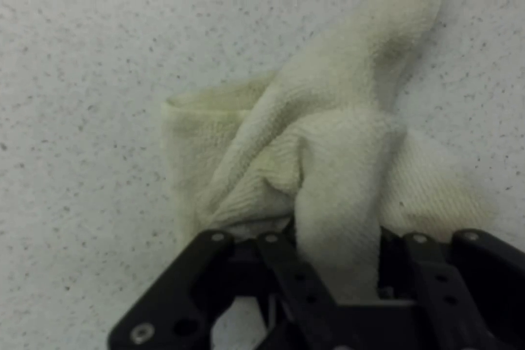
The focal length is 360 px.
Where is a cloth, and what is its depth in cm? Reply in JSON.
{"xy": [288, 142], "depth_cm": 13.5}
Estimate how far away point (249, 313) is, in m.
0.120
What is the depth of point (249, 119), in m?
0.140
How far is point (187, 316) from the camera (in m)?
0.089
